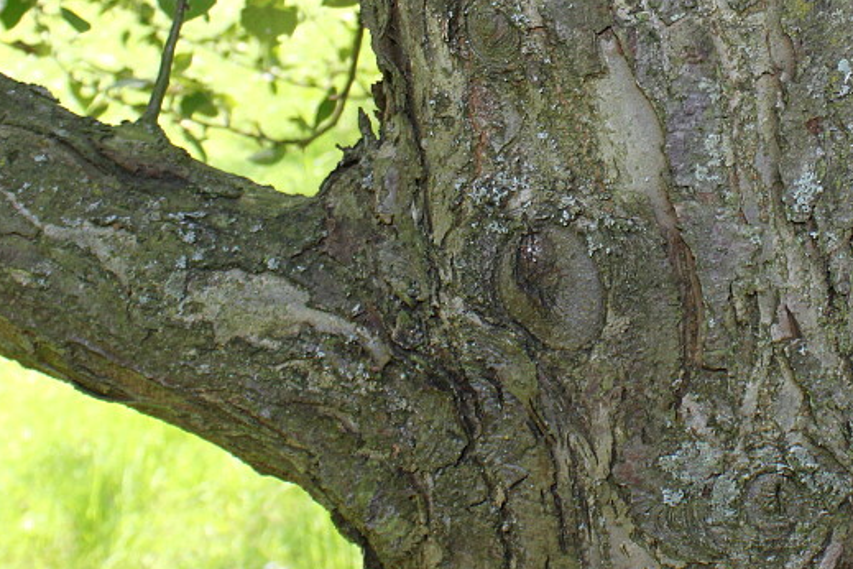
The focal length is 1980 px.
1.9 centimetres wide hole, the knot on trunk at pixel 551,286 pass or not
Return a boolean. False
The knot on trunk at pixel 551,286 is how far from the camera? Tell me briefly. Estimated at 79.0 centimetres.
